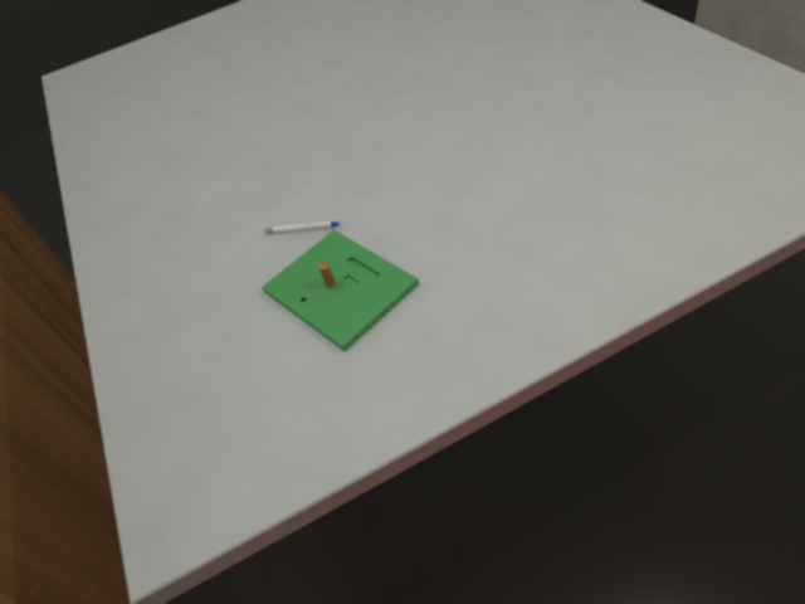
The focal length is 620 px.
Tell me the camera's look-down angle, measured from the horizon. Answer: 48 deg.
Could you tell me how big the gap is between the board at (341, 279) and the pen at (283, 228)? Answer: 1.4 cm.
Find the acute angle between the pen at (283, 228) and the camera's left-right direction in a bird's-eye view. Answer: 3 deg.
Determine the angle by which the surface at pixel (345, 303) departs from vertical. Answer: 90 deg.
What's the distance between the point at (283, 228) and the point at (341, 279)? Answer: 13.8 cm.
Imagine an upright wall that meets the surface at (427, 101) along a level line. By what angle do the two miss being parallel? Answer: 90 deg.
